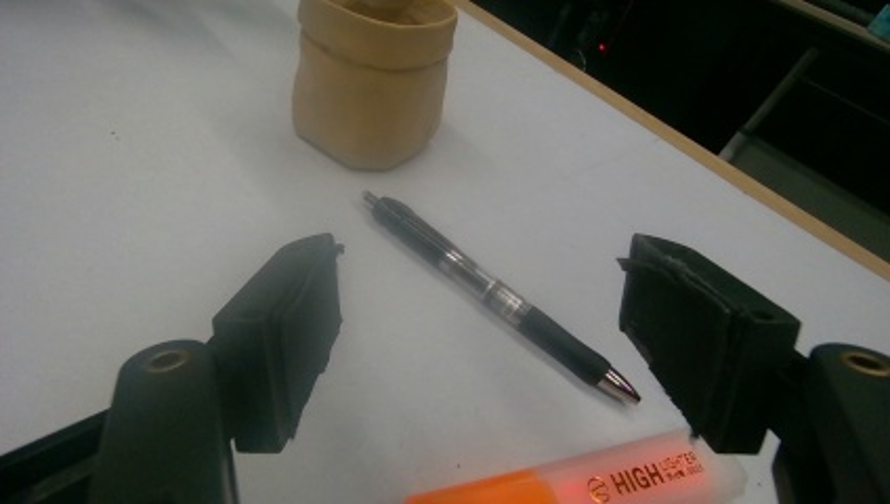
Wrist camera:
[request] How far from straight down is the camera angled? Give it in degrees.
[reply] About 48°.
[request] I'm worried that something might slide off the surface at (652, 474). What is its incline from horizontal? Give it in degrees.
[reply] About 2°.
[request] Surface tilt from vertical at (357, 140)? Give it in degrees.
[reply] About 1°.
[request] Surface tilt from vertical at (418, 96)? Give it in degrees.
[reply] About 2°.
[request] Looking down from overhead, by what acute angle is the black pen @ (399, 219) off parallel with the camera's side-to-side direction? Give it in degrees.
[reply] About 39°.
